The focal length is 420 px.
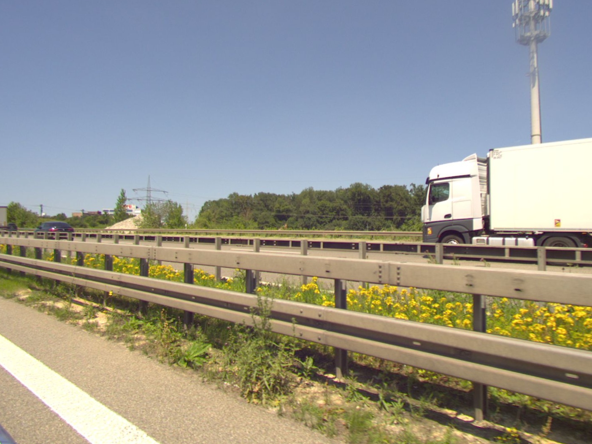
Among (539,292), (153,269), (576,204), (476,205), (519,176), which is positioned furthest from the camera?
(476,205)

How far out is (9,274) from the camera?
12.4 meters

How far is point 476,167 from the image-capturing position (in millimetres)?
15312

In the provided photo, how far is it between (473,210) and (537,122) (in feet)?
173

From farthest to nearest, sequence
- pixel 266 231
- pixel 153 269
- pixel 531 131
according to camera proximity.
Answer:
pixel 531 131 → pixel 266 231 → pixel 153 269

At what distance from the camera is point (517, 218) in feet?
46.7

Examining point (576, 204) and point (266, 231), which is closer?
point (576, 204)

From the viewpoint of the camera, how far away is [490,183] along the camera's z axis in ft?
49.0

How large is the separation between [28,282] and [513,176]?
48.8 ft

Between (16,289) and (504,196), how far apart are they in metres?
14.6

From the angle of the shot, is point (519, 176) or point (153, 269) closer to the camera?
point (153, 269)

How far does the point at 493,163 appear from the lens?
1478 cm

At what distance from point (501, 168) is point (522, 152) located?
83cm

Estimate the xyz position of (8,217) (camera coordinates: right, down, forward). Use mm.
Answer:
(-41329, -687, 63327)

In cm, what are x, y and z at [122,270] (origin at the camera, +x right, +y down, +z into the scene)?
(-413, 111, 1036)

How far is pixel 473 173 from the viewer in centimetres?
1536

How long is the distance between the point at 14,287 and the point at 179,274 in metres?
3.70

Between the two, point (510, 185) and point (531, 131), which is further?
point (531, 131)

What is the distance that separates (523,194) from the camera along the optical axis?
14.1 meters

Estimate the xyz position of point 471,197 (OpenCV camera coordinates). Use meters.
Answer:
(6.59, -0.90, 15.40)

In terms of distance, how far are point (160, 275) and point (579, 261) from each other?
8.67m

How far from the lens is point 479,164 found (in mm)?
15238

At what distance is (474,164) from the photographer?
1551cm
